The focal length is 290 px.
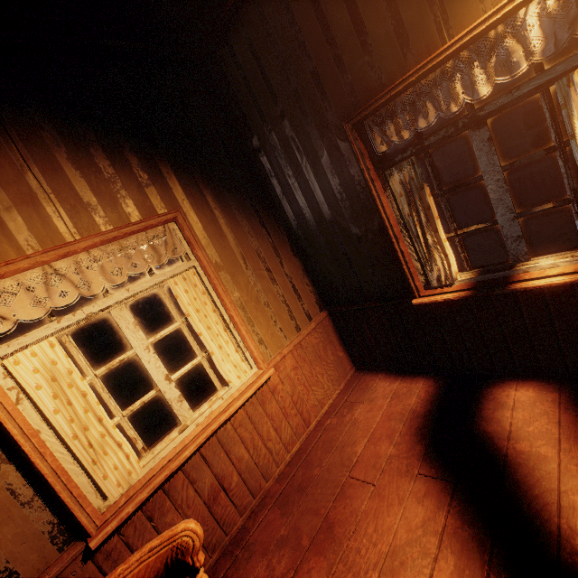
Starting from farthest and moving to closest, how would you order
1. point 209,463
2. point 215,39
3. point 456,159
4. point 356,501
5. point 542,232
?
point 456,159
point 542,232
point 215,39
point 209,463
point 356,501

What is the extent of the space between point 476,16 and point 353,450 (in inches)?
122

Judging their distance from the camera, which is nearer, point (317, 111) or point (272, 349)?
point (317, 111)

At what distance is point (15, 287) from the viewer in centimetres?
166

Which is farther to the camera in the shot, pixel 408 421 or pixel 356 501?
pixel 408 421

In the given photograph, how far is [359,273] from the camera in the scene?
2.95 m

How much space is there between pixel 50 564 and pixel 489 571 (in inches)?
91.2

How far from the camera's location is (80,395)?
1.78m

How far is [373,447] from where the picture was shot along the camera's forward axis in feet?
7.89

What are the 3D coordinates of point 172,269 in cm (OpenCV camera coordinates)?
(-92, -15, 229)

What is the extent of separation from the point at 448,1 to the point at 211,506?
12.1 ft

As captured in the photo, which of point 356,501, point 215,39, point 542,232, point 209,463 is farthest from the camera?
point 542,232

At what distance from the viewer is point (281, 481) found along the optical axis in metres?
2.52

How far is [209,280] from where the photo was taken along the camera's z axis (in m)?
2.47

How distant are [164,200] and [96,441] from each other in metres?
1.79

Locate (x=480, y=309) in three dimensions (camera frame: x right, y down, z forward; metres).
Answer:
(1.55, 0.16, 2.34)

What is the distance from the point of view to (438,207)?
11266 mm

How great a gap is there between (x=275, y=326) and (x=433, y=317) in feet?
4.90

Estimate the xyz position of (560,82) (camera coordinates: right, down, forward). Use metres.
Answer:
(1.46, -1.11, 1.55)

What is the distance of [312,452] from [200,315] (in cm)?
162

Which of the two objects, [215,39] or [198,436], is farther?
[215,39]

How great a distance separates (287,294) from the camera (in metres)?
3.12

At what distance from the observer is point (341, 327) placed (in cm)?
341
